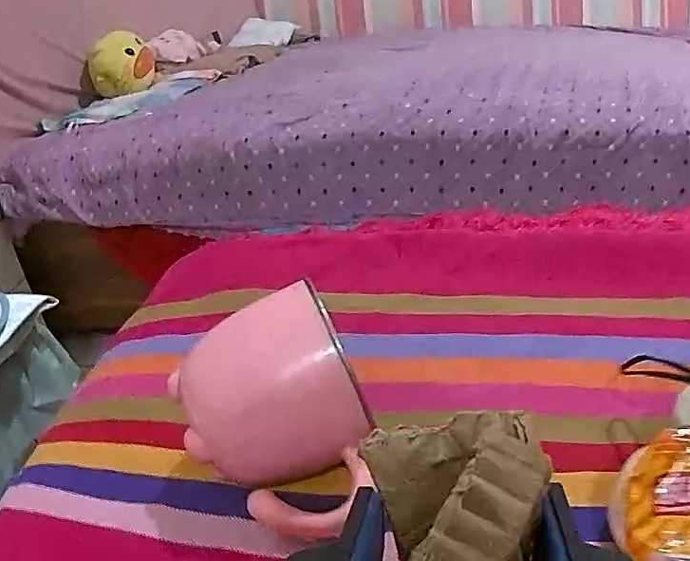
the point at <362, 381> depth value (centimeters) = 29
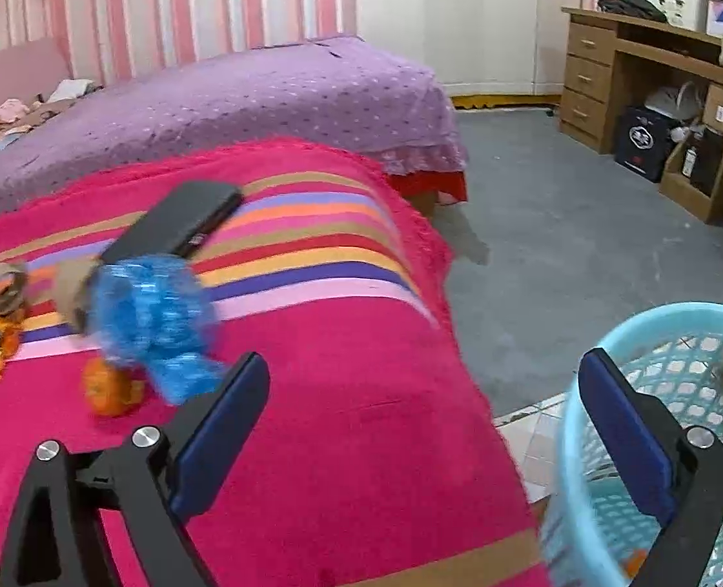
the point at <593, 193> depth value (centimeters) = 134
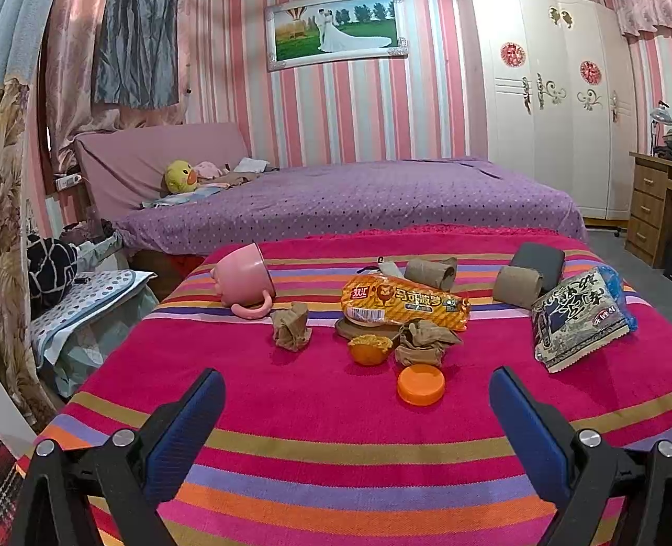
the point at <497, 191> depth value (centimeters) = 109
